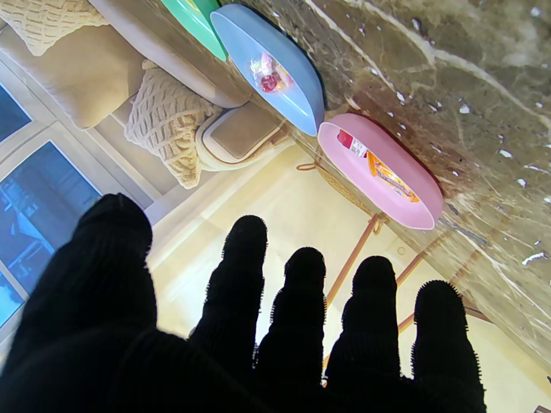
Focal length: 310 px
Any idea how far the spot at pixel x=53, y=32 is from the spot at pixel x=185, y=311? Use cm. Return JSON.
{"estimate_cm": 68.6}
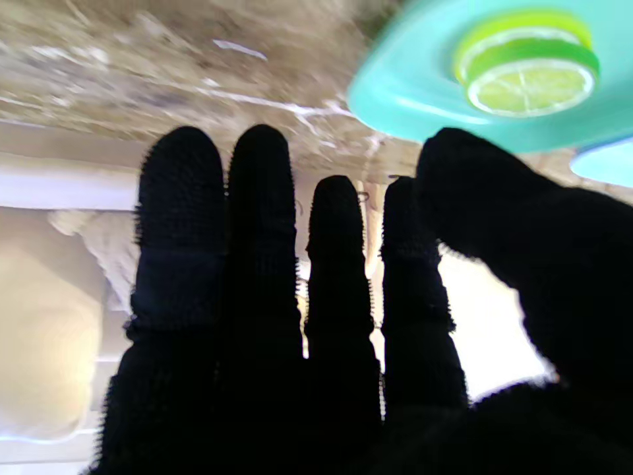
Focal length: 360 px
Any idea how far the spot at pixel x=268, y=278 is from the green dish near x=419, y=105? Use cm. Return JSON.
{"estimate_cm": 14.6}
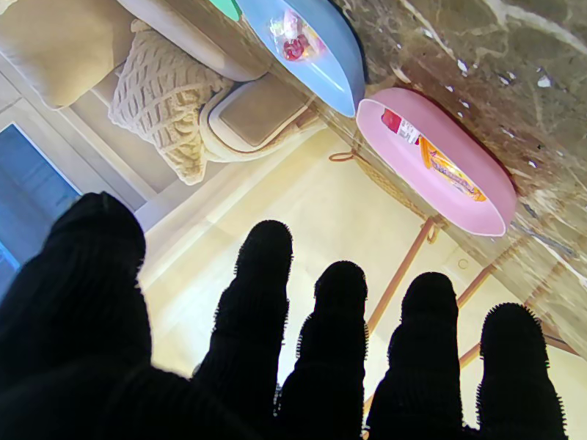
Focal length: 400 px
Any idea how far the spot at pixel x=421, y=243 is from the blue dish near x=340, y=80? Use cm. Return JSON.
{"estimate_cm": 37.7}
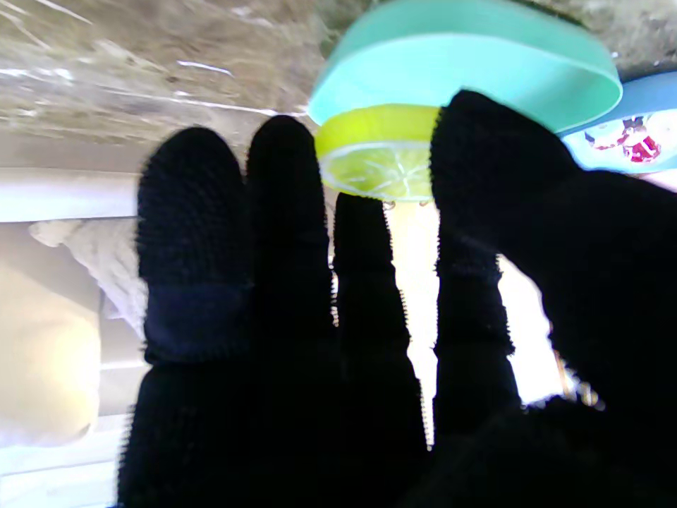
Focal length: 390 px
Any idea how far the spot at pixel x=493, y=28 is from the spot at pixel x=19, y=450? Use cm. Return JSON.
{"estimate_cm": 44.5}
